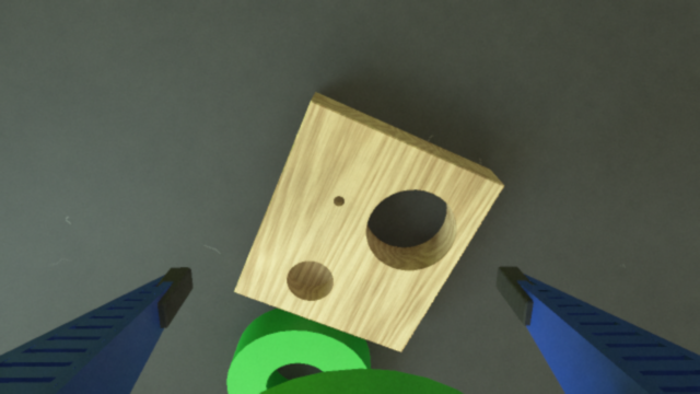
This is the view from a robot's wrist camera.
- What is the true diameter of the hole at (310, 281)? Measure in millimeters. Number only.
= 20
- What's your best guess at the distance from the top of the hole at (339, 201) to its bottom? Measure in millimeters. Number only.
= 4
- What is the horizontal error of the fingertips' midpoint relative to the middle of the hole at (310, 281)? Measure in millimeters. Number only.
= 23
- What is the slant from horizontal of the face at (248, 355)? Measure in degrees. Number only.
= 1
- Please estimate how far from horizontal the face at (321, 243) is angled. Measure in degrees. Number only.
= 0
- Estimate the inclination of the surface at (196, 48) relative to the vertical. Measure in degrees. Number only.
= 90
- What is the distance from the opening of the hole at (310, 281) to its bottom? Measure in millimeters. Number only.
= 11
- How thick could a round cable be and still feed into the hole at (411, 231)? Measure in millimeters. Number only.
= 36
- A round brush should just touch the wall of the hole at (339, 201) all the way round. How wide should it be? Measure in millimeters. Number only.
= 4
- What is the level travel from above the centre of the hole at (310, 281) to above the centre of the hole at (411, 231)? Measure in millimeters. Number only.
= 48
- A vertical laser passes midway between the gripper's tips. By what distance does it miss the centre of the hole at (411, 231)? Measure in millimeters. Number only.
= 27
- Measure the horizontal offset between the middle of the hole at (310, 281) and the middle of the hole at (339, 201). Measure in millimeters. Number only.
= 39
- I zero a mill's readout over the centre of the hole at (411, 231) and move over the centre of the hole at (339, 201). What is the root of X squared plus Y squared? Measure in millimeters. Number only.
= 32
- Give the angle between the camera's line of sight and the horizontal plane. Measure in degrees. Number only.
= 68
